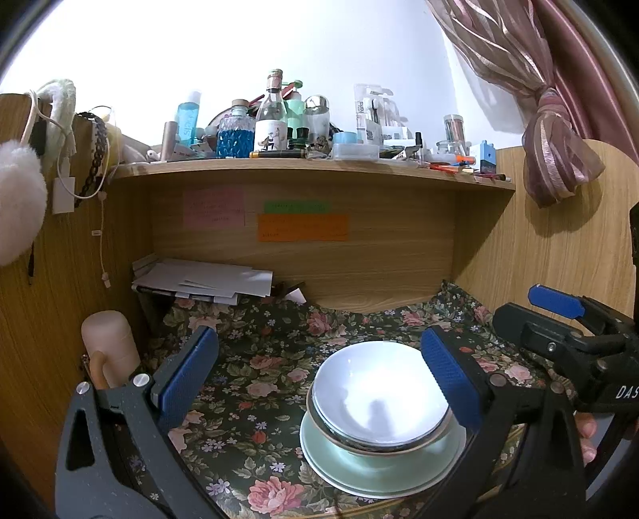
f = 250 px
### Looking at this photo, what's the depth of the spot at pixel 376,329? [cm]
Roughly 56.2 cm from the viewpoint.

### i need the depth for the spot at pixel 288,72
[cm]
It's about 47.3 cm away.

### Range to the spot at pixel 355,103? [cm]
Estimated at 46.9 cm.

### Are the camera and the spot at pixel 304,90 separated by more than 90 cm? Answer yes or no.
No

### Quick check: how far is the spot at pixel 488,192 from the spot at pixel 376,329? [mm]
Approximately 434 mm.

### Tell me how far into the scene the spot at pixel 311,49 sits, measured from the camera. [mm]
The depth is 465 mm.

